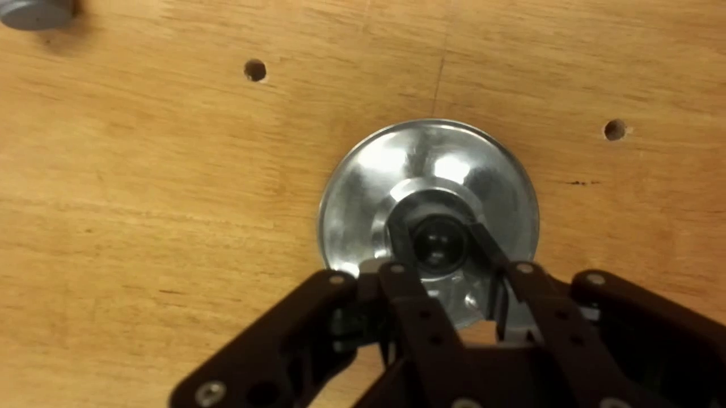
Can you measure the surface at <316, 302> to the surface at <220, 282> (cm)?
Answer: 10.6
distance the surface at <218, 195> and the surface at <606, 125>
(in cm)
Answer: 17.6
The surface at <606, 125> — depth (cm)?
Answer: 18.2
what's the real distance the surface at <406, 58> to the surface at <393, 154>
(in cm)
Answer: 4.2
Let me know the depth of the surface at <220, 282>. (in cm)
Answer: 19.8
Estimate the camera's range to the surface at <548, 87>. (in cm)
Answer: 18.0
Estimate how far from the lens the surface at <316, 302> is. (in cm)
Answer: 10.8
